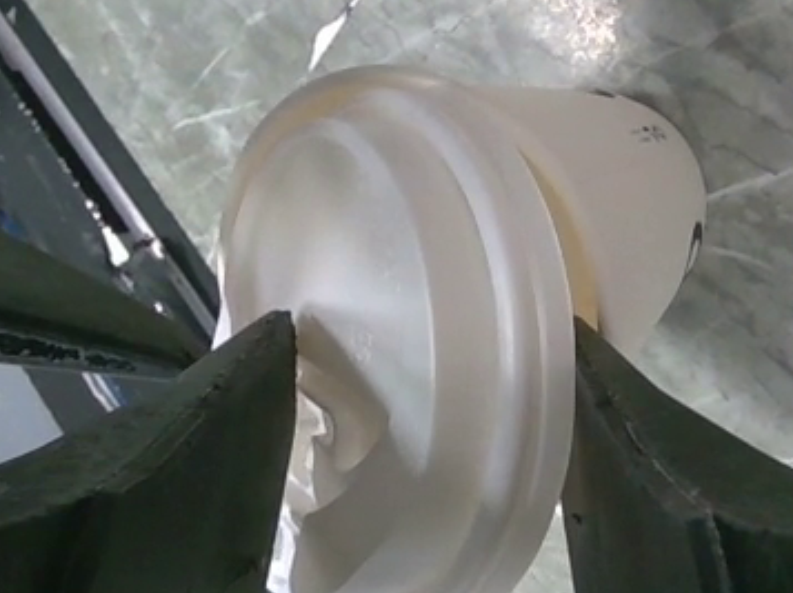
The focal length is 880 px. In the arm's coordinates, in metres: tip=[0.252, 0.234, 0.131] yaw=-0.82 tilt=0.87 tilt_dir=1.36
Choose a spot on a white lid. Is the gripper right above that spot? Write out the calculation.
White lid: pixel (387, 218)
Going straight down, the gripper lands at: (420, 331)
Error right in the image ≈ 0.006 m (measured parallel to the ground, though from here the point appears left of the landing spot)
Error up in the image ≈ 0.022 m
Image right, in the arm's axes = (cos(yaw), sin(yaw)) = (cos(-0.82), sin(-0.82)) = (0.682, -0.731)
Image up, in the arm's axes = (-sin(yaw), cos(yaw)) = (0.731, 0.682)
Move = error right · image right + error up · image up = 0.006 · (0.682, -0.731) + 0.022 · (0.731, 0.682) = (0.020, 0.011) m
New position = tip + move = (0.252, 0.234) + (0.020, 0.011) = (0.272, 0.245) m
Length of the move = √(0.020² + 0.011²) = 0.023 m
Lined up (within 0.02 m)? 0.023 ≥ 0.02, so no
